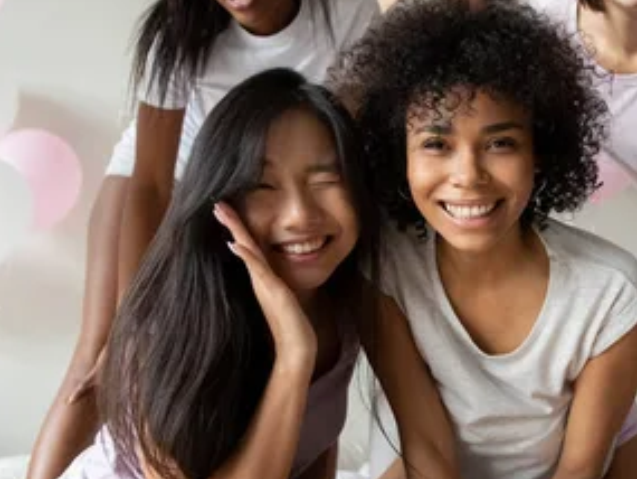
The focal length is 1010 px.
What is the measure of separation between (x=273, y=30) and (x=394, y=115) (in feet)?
1.54

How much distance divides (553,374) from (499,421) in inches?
3.2

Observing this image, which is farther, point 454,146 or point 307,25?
point 307,25

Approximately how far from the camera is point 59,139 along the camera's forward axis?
2330mm

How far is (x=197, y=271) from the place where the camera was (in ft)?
3.21

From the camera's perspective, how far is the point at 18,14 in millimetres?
2510

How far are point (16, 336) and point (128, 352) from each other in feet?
5.05

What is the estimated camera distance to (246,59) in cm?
152

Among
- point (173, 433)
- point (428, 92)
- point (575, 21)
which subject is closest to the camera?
point (173, 433)

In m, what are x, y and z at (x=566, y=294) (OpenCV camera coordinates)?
(0.27, 0.06, 1.07)

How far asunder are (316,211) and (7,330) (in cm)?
160

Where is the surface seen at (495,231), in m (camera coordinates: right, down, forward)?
(0.18, -0.01, 1.02)

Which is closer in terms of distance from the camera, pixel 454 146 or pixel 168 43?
pixel 454 146

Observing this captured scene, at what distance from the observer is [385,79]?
1128 millimetres

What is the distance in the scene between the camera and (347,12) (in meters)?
1.53

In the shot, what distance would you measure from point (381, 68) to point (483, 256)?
24cm

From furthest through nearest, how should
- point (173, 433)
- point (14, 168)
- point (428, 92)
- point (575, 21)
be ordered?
point (14, 168), point (575, 21), point (428, 92), point (173, 433)

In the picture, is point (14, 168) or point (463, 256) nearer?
point (463, 256)

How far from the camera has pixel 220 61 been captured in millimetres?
1542

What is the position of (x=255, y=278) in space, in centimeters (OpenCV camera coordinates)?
(-6, 4, 96)

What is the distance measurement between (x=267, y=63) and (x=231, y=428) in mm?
725

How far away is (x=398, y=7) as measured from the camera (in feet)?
3.96

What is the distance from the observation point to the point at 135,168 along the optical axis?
1.63 m
